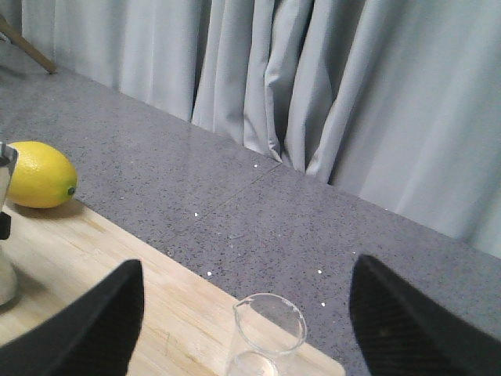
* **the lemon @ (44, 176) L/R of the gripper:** left
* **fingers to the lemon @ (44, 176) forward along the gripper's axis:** 25.0 centimetres
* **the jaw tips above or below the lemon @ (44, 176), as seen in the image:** below
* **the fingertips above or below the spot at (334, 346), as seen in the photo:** above
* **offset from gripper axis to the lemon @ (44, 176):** 19.6 centimetres to the left, 5.5 centimetres down
